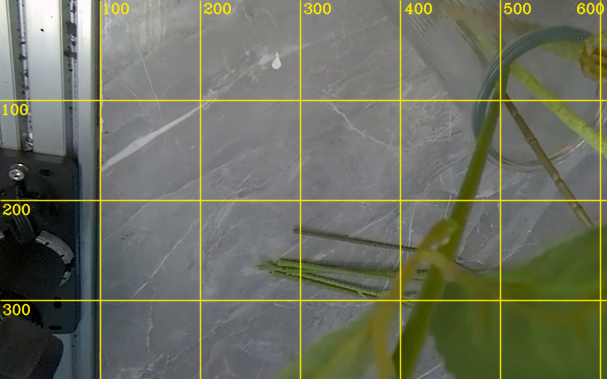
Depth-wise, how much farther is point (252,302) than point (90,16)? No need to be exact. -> 19 centimetres
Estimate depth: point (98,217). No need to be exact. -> 46 centimetres
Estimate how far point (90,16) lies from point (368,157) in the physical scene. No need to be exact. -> 24 centimetres
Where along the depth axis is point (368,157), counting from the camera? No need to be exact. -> 43 centimetres
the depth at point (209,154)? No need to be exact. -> 42 centimetres
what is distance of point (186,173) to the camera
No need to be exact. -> 43 centimetres
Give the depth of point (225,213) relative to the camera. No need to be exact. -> 46 centimetres
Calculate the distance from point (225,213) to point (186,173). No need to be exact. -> 5 centimetres
